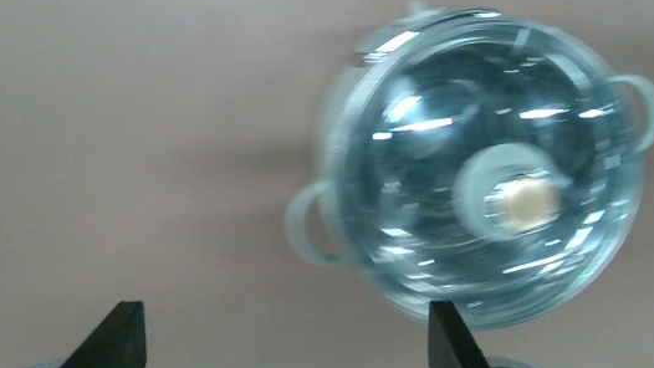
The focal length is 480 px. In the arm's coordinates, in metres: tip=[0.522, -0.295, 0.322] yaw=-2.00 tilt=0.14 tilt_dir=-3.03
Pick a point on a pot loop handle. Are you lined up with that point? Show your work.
Pot loop handle: at (647, 90)
Going straight down, the gripper lands at: (285, 125)
Offset right in the picture ≈ 0.319 m
Offset up in the picture ≈ 0.038 m
Picture right, in the arm's axes = (cos(yaw), sin(yaw)) = (cos(-2.00), sin(-2.00)) = (-0.416, -0.909)
Picture up, in the arm's axes = (-sin(yaw), cos(yaw)) = (0.909, -0.416)
Move = offset right · picture right + offset up · picture up = 0.319 · (-0.416, -0.909) + 0.038 · (0.909, -0.416) = (-0.098, -0.306) m
Goal = tip + move = (0.522, -0.295) + (-0.098, -0.306) = (0.424, -0.601) m
Length of the move = √((-0.098)² + (-0.306)²) = 0.321 m
Lined up (within 0.02 m)? 0.321 ≥ 0.02, so no
